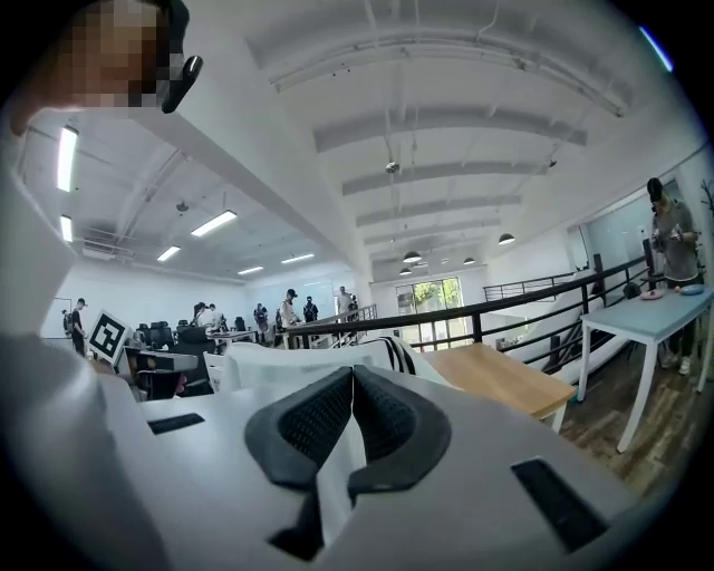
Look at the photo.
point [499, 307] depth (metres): 1.09
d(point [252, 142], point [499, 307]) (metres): 2.32
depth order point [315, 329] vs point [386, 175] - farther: point [386, 175]
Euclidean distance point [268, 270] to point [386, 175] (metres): 5.51
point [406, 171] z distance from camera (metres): 3.13
